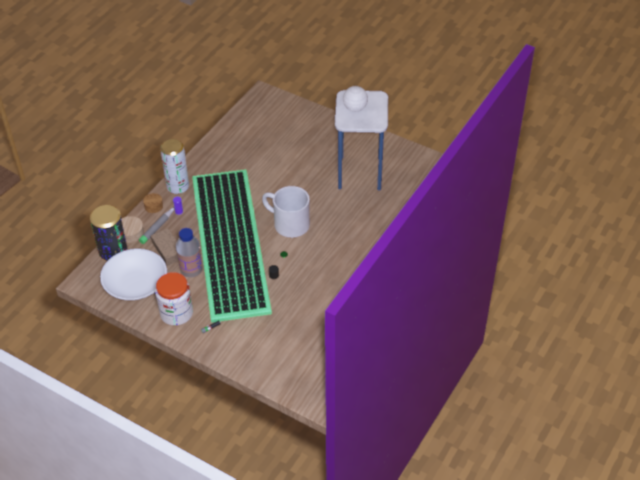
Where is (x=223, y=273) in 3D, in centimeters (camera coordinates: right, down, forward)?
(-21.2, 7.3, 240.9)

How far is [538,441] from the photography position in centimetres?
290.7

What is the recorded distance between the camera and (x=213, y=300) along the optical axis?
2361 mm

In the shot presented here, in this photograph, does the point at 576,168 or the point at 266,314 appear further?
the point at 576,168

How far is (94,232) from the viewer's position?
94.32 inches

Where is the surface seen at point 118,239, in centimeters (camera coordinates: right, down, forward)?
(-44.2, -0.1, 241.1)

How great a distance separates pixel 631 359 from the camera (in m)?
3.078

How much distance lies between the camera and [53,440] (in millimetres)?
2128

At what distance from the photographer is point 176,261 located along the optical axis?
245.2 centimetres

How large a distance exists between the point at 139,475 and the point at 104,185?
5.568ft

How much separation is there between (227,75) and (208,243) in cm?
155.3

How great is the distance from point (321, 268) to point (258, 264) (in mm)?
140

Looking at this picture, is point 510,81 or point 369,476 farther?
point 369,476

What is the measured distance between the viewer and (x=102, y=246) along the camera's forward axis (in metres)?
2.416

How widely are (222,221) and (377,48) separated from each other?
167.6 cm

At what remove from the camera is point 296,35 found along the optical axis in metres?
4.047

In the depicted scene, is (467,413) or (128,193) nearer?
(467,413)
